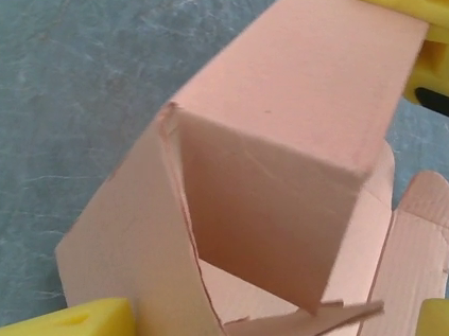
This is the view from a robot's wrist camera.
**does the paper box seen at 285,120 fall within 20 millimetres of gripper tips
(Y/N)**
N

